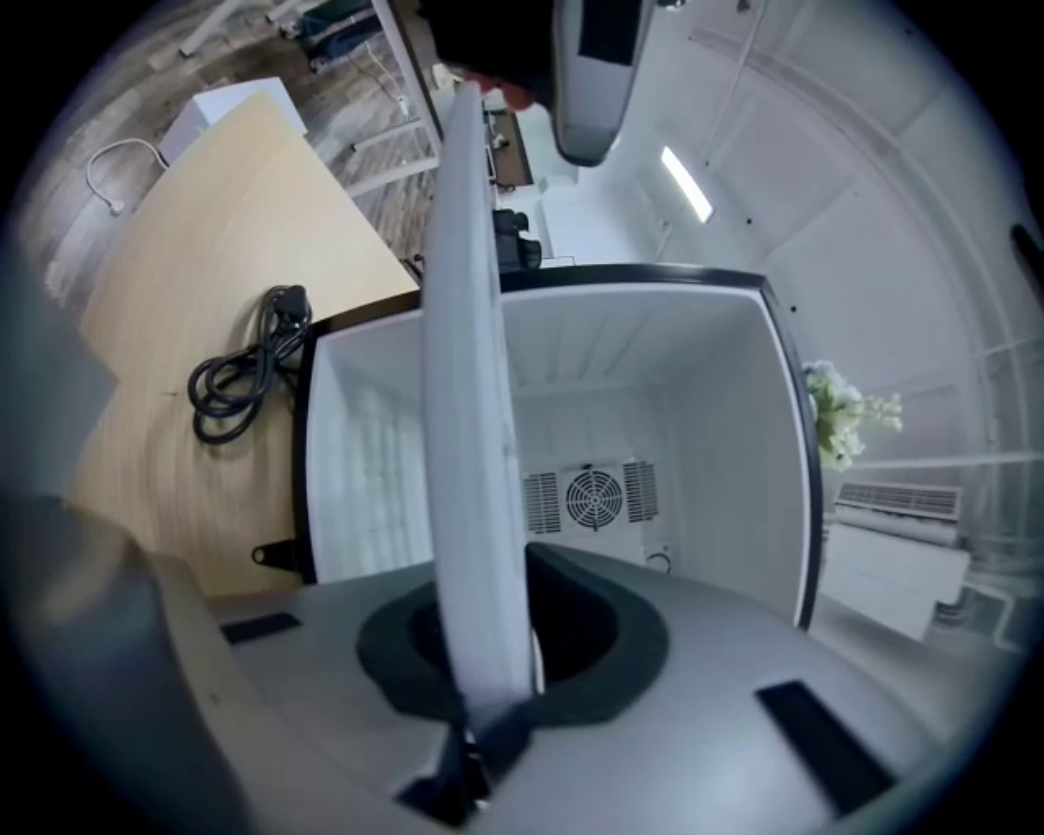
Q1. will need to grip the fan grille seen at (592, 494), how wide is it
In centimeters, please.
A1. approximately 8.3 cm

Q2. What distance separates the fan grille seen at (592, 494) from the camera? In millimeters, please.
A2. approximately 331 mm

